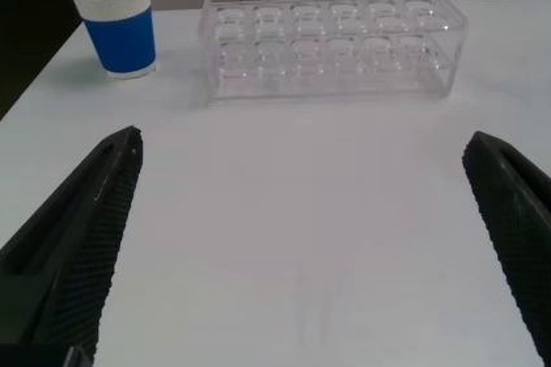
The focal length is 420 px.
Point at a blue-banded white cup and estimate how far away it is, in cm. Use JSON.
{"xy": [115, 15], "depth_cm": 40.6}
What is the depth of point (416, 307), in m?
0.246
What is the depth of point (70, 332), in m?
0.075
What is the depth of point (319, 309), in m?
0.248
